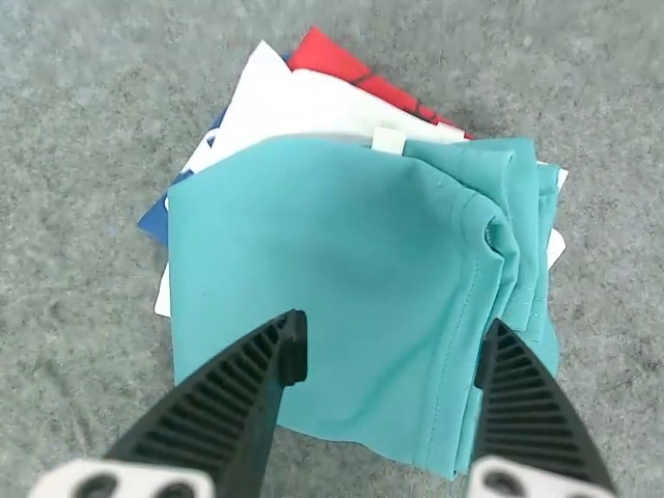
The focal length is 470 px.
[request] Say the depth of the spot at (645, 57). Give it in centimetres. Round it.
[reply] Depth: 32 cm.
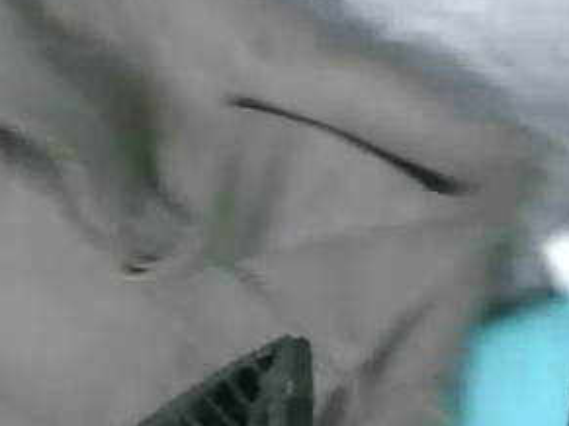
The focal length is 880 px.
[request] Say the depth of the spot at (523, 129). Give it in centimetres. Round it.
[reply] Depth: 22 cm.
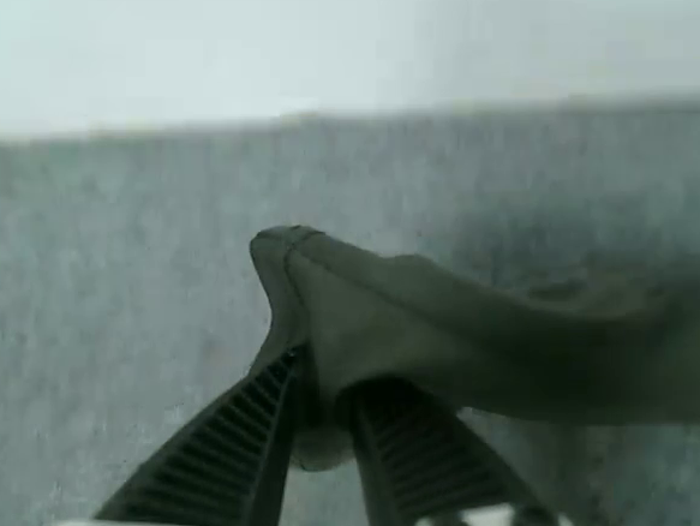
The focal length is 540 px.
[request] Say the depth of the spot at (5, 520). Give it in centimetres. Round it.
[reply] Depth: 33 cm.
